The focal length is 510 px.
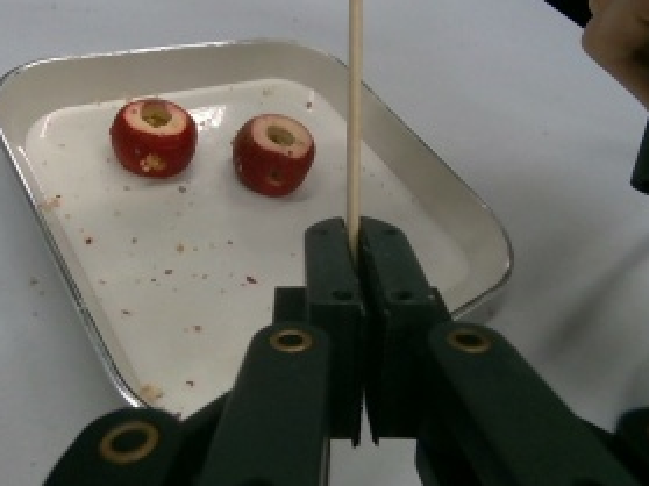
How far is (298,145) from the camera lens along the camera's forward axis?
18.2 centimetres

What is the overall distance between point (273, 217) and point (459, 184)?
0.078 meters

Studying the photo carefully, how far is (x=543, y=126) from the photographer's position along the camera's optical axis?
0.307 meters

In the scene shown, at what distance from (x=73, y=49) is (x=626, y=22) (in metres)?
0.203

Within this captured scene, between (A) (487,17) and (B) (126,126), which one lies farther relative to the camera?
(A) (487,17)

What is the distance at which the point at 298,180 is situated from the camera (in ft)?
0.604

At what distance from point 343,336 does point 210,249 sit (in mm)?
98

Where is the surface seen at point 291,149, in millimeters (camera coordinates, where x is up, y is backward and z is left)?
(33, -178, 12)

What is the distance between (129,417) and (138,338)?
0.281 ft

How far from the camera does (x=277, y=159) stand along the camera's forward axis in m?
0.174

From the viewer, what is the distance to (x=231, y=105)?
0.706ft

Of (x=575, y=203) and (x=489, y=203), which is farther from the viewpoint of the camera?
(x=575, y=203)

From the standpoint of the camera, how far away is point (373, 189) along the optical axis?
21.2 cm

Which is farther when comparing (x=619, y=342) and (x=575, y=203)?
(x=575, y=203)

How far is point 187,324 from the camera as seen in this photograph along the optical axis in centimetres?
14.4

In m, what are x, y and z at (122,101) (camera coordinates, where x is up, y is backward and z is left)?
(0.057, -0.195, 0.081)

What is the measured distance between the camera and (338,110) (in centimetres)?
23.8

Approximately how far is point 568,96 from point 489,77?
6.4cm

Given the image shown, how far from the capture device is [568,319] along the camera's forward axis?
0.673ft

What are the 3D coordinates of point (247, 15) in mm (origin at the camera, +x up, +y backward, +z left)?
(128, -278, 43)

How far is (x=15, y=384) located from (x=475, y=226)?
16.4cm

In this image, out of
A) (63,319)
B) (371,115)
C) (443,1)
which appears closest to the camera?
(63,319)

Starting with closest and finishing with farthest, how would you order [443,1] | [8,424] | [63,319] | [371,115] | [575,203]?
[8,424] → [63,319] → [371,115] → [575,203] → [443,1]
